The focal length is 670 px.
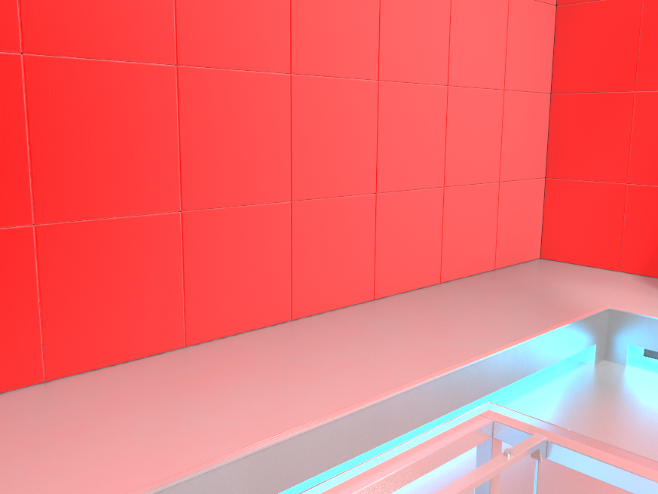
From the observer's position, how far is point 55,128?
203 centimetres

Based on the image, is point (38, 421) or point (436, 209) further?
point (436, 209)

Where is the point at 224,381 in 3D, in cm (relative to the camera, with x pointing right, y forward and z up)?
(-33, 214, -43)

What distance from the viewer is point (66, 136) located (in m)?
2.06

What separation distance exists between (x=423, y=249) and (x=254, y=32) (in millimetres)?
1393

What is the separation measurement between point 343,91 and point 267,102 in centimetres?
40

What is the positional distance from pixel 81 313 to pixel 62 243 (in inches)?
9.3

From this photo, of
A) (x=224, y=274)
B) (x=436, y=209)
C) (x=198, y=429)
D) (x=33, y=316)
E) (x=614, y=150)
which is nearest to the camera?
(x=198, y=429)

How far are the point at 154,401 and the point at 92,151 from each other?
803 mm

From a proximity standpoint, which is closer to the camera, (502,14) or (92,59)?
(92,59)

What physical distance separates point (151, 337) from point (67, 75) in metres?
0.91

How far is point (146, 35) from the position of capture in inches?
86.1

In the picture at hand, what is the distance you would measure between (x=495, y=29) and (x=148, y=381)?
2521 mm

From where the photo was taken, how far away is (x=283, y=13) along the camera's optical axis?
2545 mm

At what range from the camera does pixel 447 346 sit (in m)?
2.48

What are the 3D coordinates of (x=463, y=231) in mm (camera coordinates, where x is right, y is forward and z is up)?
(712, 3532, 84)

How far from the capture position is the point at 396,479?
711mm

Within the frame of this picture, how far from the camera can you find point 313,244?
281cm

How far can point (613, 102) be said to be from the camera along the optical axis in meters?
3.67

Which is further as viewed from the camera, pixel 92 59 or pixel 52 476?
pixel 92 59

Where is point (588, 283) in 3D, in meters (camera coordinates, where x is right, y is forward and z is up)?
(1.36, 3.49, -0.19)

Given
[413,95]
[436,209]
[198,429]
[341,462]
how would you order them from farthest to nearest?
[436,209], [413,95], [341,462], [198,429]

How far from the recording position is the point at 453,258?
11.5ft
